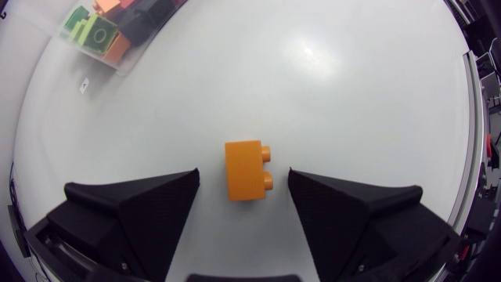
The true width of the small orange plastic duplo brick @ (244, 170) is 0.019 m.
The length of the small orange plastic duplo brick @ (244, 170) is about 0.032 m.
